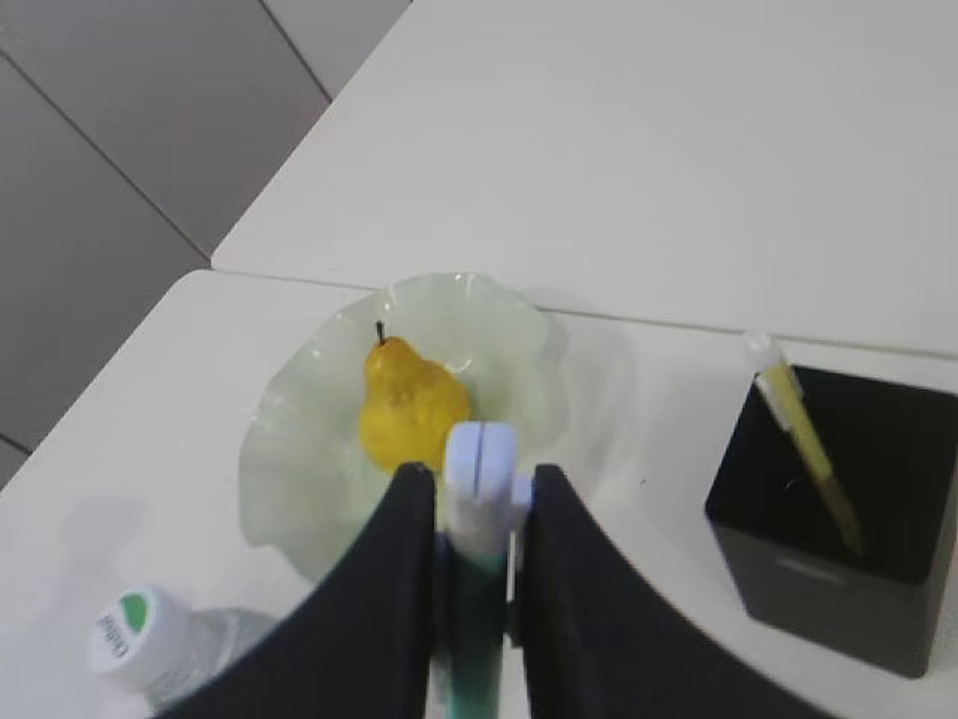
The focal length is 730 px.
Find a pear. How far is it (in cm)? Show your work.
Position in the image: (416, 400)
Edges: (374, 460), (427, 362)
Apparent size = √((427 − 374)² + (460 − 362)²) = 111 px
Real size ≈ 6.9 cm
Distance = focal length × real size ÷ apparent size = 730 × 6.9 ÷ 111 = 45.4 cm
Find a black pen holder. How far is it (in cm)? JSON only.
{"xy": [889, 435], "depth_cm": 29.5}
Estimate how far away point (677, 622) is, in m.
0.074
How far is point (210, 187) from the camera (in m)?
1.361
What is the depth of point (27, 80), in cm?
109.3
